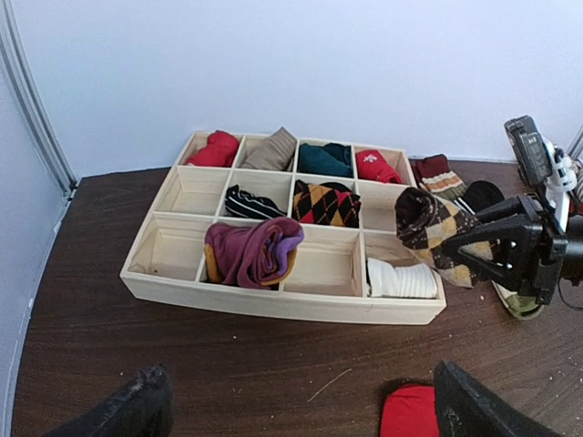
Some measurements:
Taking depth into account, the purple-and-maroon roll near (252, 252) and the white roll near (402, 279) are 15.3 centimeters apart.
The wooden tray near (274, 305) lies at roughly 29.6 centimeters from the camera.
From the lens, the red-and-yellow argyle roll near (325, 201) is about 36.1 centimeters away.
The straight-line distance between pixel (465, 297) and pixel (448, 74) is 35.9 centimeters.
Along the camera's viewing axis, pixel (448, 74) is 43.1 centimeters out.
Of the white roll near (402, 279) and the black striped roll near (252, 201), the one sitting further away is the black striped roll.
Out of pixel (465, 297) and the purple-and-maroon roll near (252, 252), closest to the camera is the purple-and-maroon roll near (252, 252).
